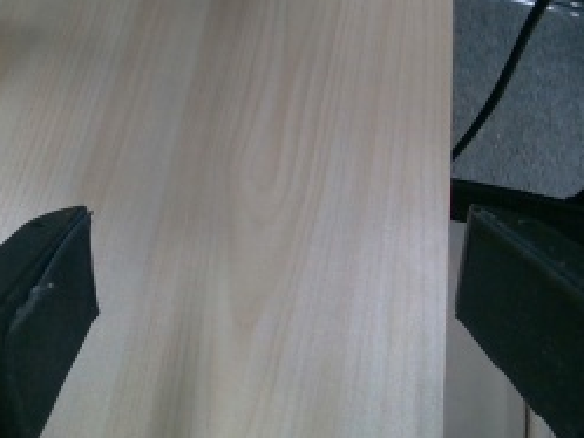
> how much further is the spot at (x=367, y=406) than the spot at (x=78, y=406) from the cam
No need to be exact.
0.02m
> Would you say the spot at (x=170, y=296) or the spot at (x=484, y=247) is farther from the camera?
the spot at (x=170, y=296)
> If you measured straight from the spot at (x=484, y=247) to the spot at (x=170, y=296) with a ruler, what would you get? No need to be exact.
0.11m
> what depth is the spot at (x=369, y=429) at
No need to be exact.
0.17m
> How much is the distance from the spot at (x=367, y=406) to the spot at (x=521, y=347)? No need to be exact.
0.10m
